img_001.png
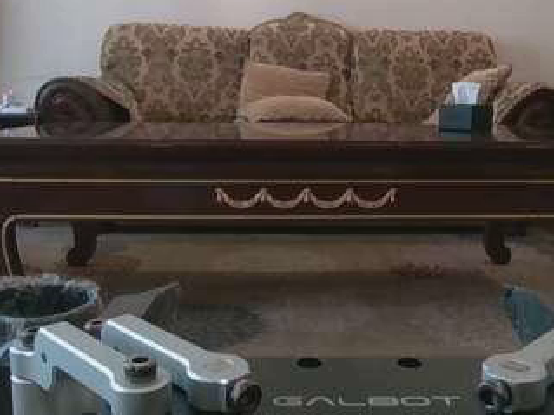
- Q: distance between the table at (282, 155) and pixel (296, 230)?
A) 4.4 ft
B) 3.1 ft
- A
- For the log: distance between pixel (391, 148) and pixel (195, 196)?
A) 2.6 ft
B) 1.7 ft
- B
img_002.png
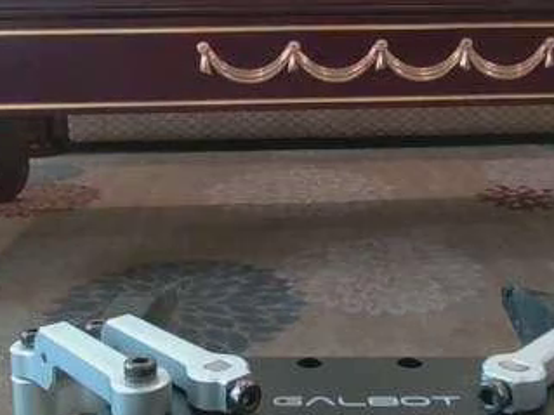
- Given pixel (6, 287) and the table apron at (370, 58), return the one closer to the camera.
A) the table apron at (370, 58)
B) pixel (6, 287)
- A
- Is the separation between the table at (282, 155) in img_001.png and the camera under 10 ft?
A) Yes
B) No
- A
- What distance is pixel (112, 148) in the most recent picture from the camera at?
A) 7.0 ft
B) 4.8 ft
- A
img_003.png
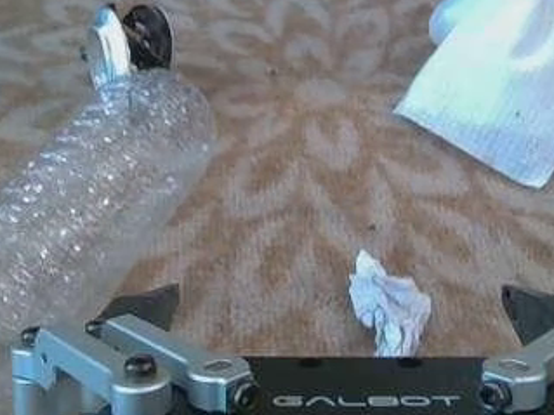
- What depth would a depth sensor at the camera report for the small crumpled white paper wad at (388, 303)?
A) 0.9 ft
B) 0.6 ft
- A
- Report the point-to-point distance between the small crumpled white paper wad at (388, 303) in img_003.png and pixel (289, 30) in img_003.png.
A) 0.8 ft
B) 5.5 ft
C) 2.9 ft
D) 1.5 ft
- A
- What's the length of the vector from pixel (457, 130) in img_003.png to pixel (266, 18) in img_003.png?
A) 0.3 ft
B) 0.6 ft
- B
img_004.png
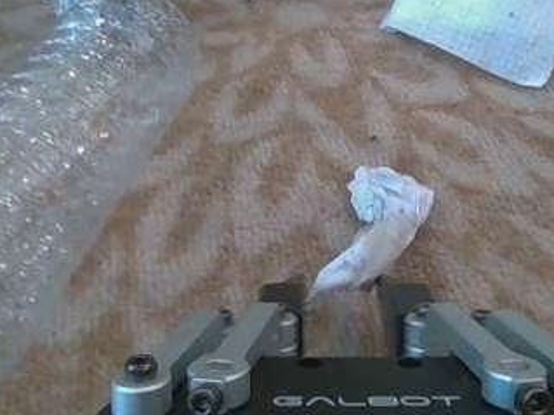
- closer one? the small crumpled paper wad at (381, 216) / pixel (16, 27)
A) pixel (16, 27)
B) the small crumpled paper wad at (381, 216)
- B
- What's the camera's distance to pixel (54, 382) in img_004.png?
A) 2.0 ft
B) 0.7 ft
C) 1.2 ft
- B
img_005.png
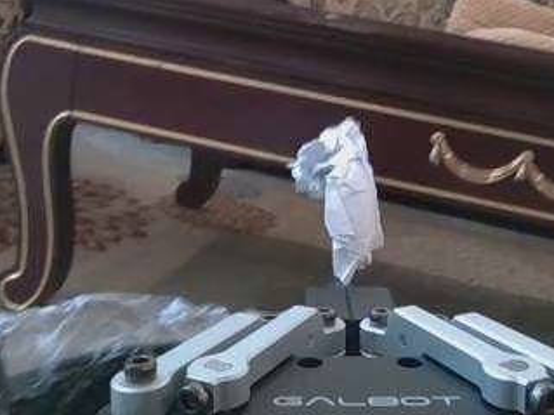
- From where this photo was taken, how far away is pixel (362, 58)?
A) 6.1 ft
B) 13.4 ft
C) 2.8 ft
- C
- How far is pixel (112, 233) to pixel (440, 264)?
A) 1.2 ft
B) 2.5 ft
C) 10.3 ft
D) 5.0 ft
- B
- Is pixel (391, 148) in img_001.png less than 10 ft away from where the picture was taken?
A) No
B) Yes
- B
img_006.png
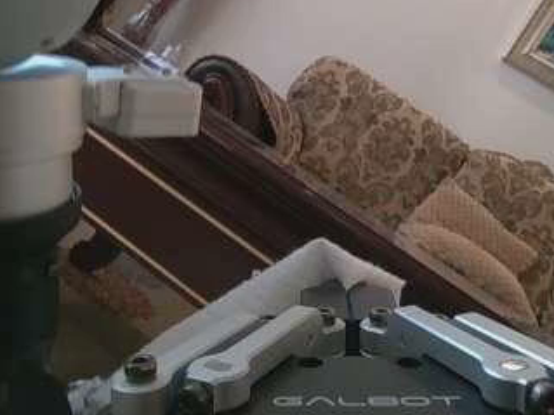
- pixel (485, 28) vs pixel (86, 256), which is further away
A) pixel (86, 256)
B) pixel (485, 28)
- B
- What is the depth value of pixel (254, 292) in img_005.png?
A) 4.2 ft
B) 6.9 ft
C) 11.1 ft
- A
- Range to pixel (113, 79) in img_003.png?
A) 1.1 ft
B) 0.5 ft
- A
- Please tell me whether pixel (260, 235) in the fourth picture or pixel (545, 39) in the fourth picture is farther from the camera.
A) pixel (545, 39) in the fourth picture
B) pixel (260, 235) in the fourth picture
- A
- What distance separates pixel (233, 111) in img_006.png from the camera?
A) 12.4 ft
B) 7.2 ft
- B
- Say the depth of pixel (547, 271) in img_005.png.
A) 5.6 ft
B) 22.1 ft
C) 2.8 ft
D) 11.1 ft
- A
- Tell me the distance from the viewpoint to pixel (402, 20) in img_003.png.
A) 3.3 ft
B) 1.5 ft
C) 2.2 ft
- B
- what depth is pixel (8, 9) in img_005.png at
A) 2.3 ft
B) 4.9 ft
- B
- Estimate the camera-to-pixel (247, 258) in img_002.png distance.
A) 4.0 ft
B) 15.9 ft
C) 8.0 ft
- A
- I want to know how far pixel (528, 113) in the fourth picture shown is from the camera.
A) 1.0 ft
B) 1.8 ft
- A
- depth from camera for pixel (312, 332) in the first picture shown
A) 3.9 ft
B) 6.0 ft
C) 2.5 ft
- B
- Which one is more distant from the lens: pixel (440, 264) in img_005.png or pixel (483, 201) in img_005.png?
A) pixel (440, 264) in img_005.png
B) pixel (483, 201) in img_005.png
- A
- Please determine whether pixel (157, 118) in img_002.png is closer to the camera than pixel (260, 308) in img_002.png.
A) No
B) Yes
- A
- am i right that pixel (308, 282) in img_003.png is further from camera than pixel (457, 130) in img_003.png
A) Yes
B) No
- B
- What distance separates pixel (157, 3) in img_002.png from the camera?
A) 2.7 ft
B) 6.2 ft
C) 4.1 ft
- A
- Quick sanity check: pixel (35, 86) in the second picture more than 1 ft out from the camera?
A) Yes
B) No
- A
